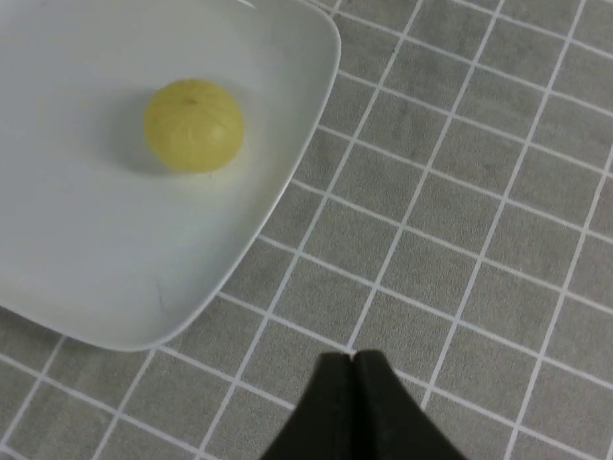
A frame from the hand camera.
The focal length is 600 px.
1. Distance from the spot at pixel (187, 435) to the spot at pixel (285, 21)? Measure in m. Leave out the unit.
0.25
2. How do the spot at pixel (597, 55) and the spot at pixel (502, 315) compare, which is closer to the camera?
spot at pixel (502, 315)
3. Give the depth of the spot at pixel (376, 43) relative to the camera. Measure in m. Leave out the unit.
0.39
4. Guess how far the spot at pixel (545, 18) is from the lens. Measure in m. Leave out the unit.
0.39
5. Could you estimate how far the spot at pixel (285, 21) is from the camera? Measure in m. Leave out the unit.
0.38
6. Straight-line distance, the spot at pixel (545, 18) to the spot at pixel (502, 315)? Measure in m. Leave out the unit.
0.20
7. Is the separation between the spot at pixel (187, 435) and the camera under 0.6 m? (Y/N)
Y
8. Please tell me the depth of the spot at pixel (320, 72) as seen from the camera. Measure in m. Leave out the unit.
0.36
